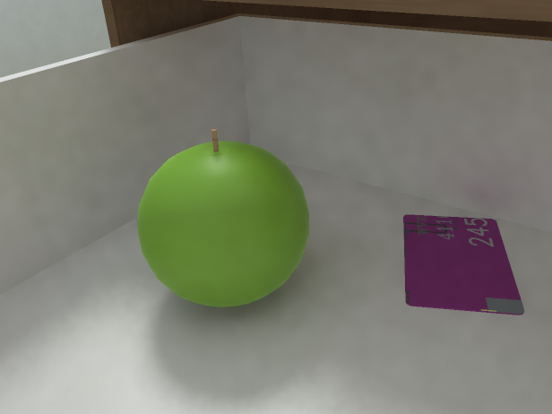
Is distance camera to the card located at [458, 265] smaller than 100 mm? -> no
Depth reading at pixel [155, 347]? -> 241 mm
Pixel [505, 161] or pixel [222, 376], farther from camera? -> pixel [505, 161]
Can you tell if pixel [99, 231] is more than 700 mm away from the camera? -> no
